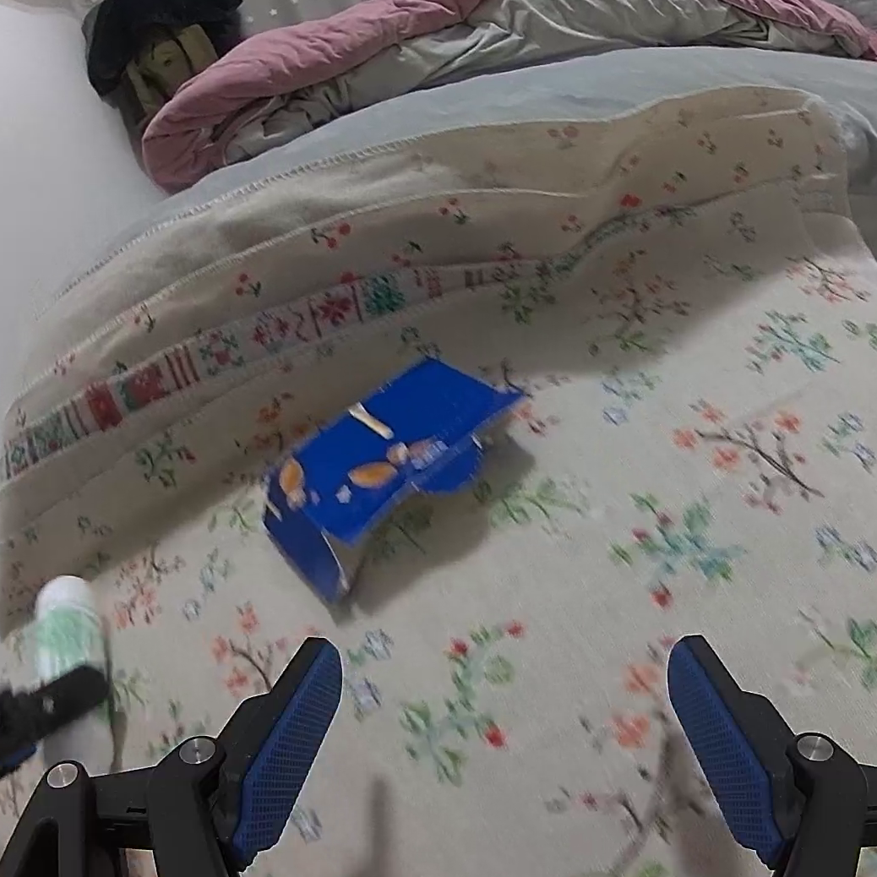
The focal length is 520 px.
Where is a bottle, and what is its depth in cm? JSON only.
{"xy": [68, 629], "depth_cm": 17.1}
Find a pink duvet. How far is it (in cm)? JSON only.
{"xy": [186, 140], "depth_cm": 57.5}
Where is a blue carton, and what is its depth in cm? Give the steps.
Pixel: (411, 438)
Endpoints: (285, 554), (477, 378)
Size in the image = √((477 - 285)² + (554 - 378)²) = 260 px
Real size ≈ 10.7 cm
Distance = focal length · real size / size in the image = 520 · 10.7 / 260 = 21.4 cm
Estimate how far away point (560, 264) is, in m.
0.23
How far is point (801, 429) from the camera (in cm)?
18.2
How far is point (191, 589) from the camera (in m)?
0.20
